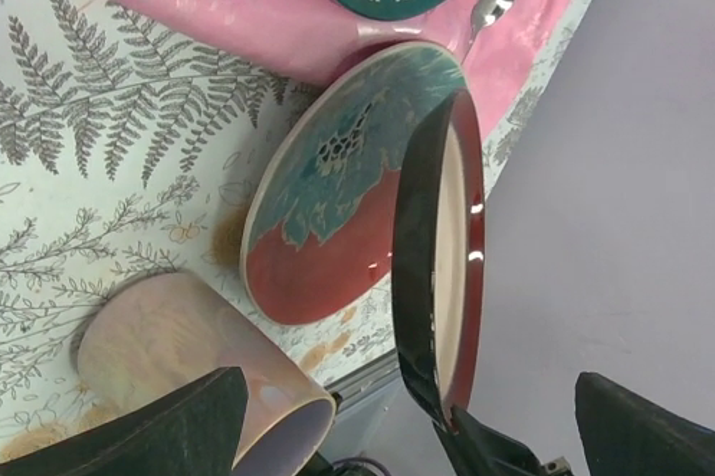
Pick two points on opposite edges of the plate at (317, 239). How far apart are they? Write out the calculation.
Physical size ≈ 19.7 cm
Opposite edges: (283, 324), (398, 45)
Apparent size = √((398 − 283)² + (324 − 45)²) = 302 px
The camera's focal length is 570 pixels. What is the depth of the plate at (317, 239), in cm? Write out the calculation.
Distance = focal length × physical size ÷ apparent size = 570 × 19.7 ÷ 302 = 37.2 cm
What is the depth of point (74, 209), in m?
0.24
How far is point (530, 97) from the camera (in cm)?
56.4
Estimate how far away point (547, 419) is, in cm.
73.1
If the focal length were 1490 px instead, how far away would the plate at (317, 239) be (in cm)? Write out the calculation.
Distance = focal length × physical size ÷ apparent size = 1490 × 19.7 ÷ 302 = 97.2 cm
